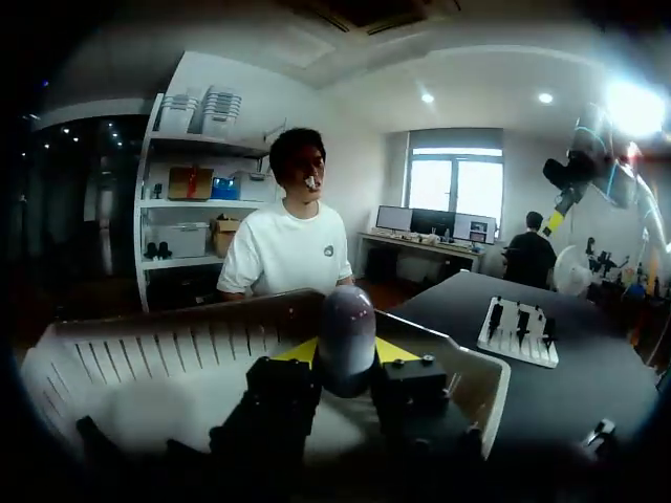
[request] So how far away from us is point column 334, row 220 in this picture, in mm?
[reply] In camera coordinates, point column 334, row 220 has a depth of 906 mm.
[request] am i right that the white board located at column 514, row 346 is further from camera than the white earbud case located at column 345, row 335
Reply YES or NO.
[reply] YES
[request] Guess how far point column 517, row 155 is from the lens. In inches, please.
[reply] The depth of point column 517, row 155 is 82.8 in.
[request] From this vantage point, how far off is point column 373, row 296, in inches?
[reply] Point column 373, row 296 has a depth from the camera of 104.6 in.
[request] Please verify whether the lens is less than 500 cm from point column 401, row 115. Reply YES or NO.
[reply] YES
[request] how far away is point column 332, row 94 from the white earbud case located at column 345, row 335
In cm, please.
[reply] Measured in 3D, the distance from the white earbud case located at column 345, row 335 to point column 332, row 94 is 310.4 cm.
